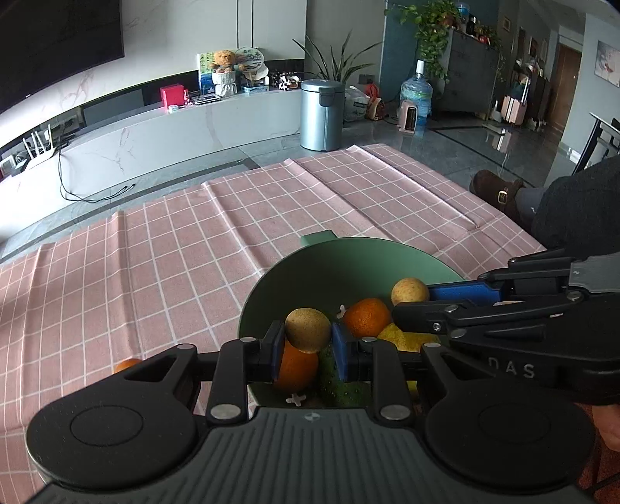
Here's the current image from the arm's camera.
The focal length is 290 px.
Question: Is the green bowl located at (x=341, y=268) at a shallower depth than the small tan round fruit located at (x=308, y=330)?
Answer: No

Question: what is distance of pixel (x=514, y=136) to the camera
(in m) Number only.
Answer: 2.594

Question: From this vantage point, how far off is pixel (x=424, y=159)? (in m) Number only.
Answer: 1.606

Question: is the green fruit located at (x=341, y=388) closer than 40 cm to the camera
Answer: Yes

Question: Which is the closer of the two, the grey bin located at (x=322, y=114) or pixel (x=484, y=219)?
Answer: pixel (x=484, y=219)

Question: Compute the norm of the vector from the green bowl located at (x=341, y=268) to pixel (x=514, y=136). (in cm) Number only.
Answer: 364.8

